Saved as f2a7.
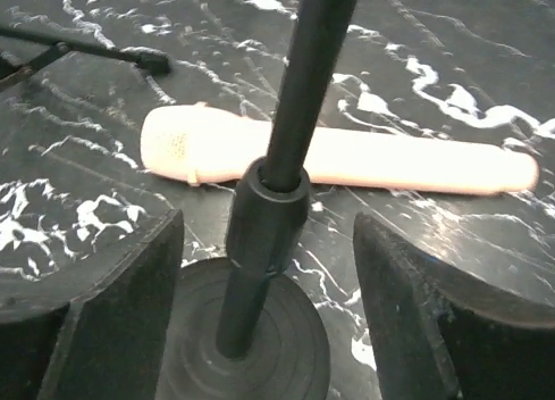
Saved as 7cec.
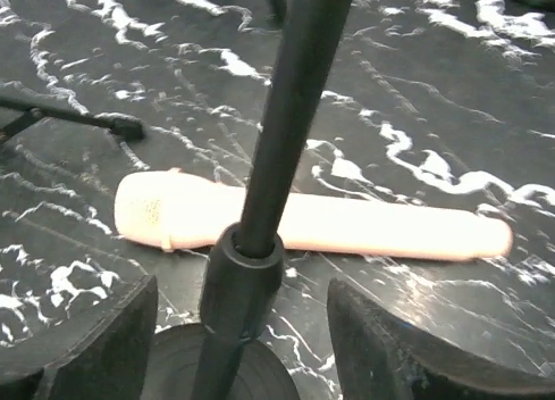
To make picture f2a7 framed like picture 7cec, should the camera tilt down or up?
Up
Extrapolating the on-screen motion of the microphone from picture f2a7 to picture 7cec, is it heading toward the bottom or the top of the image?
The bottom
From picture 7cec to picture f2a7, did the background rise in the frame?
Yes
